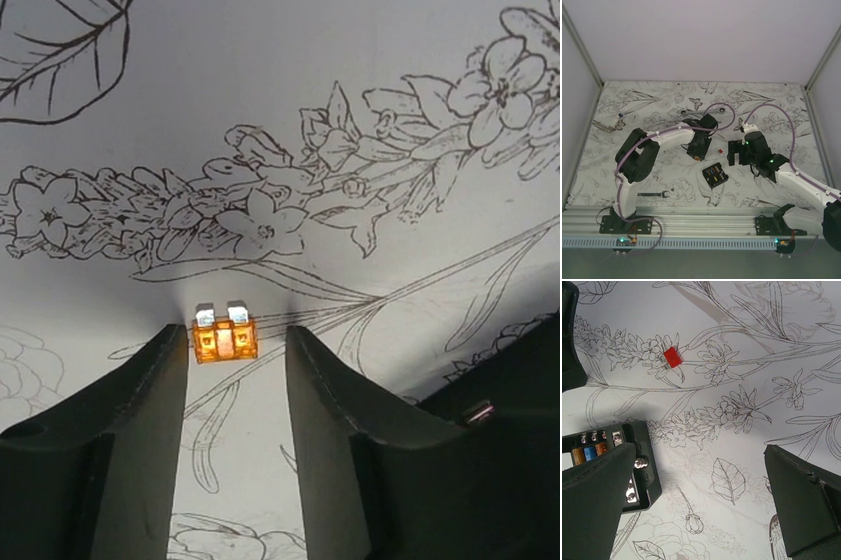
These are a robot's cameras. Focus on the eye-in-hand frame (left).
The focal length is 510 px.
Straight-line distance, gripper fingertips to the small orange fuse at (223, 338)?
roughly 0.003 m
